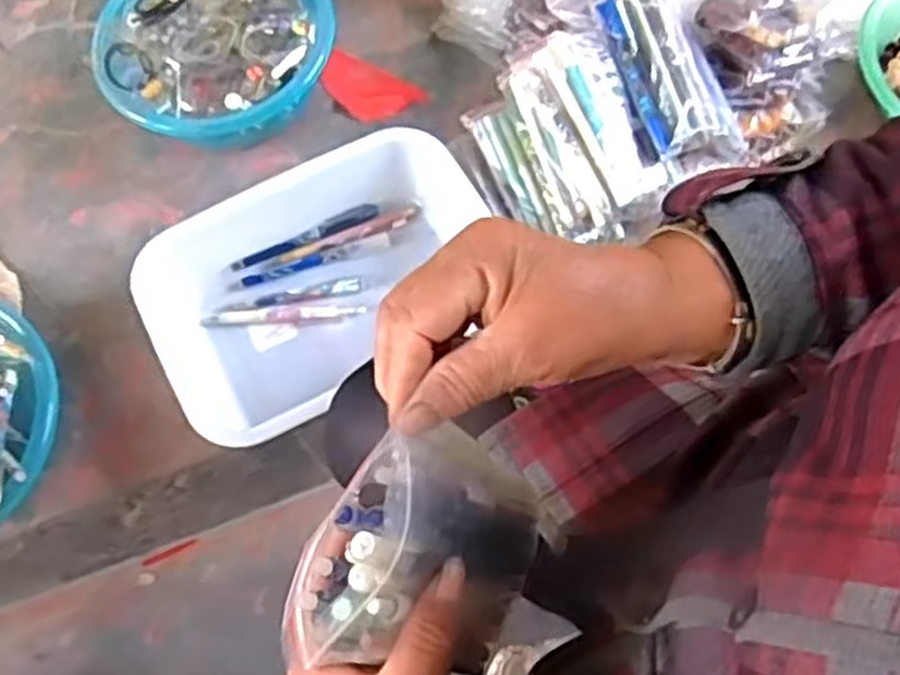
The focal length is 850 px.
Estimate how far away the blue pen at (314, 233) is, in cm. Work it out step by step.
Edge pixels: (234, 272), (379, 207)
True span across the view ≈ 14.5 cm
Span in pixels = √((379 - 234)² + (272 - 207)²) = 159 px
Distance = focal length × true span / span in pixels = 850 × 14.5 / 159 = 77.5 cm
